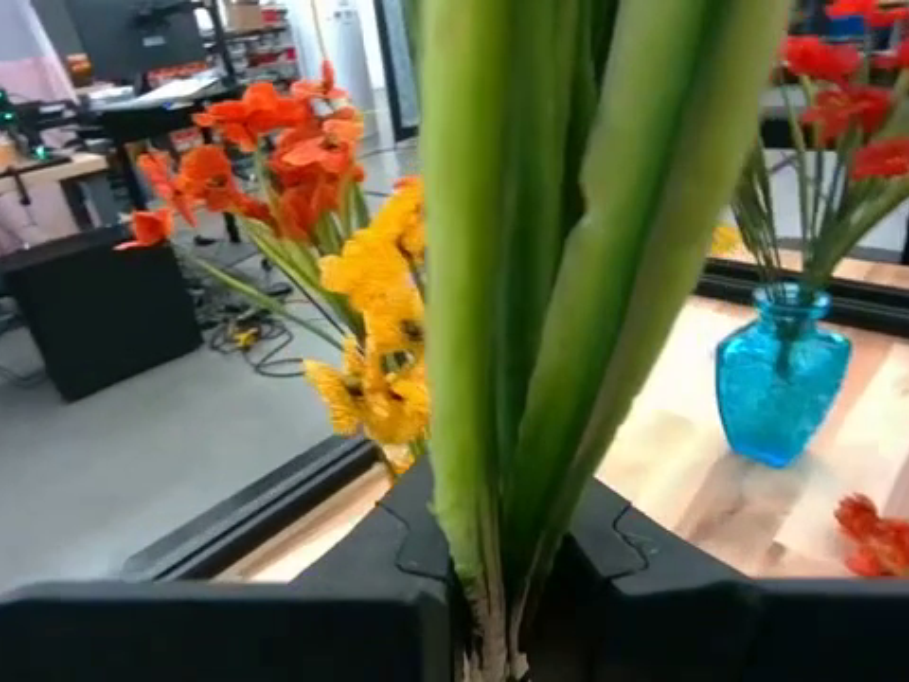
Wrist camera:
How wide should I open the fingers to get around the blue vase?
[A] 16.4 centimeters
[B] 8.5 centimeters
[B] 8.5 centimeters
